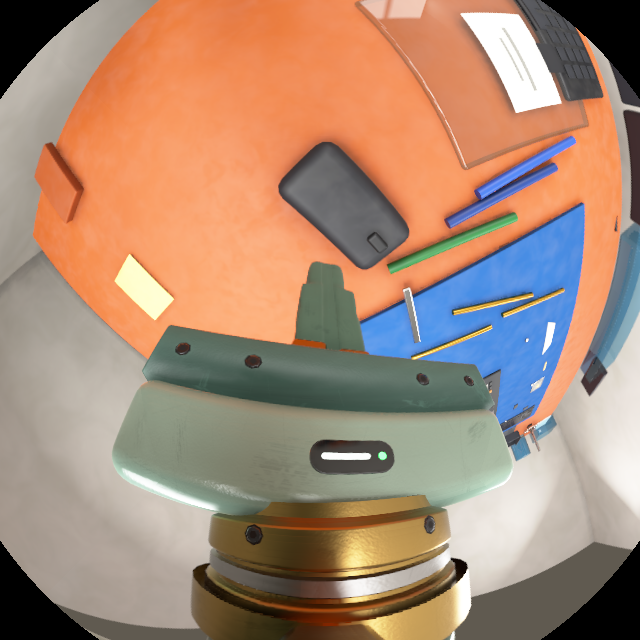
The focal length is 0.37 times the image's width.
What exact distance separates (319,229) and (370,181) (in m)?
0.092

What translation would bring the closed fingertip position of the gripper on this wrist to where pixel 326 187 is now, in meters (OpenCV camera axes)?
(0.006, -0.130, 0.100)

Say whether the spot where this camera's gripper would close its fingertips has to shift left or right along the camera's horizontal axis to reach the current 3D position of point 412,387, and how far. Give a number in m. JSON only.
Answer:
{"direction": "right", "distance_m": 0.025}

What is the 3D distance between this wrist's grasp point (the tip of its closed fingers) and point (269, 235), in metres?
0.217

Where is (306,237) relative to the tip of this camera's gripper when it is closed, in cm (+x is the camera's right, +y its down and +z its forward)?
(-2.2, -9.4, 18.1)

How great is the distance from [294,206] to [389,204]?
122mm

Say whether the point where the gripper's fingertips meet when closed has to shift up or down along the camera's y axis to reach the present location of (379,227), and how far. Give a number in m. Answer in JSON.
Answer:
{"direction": "up", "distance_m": 0.092}

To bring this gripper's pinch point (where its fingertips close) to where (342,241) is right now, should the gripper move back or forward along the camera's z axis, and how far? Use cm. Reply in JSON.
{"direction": "forward", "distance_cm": 14.7}

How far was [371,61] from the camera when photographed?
0.161 metres

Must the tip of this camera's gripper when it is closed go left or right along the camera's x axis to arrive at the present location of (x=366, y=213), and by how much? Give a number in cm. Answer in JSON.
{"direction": "right", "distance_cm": 5.6}

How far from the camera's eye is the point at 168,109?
7.23 inches

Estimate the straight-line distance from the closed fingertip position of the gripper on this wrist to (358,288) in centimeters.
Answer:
24.9

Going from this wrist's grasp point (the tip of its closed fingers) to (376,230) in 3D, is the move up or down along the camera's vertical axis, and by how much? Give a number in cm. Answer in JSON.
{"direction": "up", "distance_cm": 8.9}

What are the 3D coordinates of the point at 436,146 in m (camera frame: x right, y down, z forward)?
(0.162, -0.242, 0.235)

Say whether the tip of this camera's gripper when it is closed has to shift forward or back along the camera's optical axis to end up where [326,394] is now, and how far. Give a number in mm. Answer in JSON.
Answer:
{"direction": "back", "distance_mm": 94}

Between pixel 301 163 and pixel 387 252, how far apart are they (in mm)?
165

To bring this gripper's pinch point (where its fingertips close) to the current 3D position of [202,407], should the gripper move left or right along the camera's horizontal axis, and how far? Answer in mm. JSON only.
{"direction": "left", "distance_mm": 29}

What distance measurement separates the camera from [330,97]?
0.201 meters

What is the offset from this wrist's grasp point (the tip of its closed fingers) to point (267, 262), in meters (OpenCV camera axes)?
(-0.085, -0.062, 0.206)

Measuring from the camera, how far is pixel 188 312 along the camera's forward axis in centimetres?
41.7
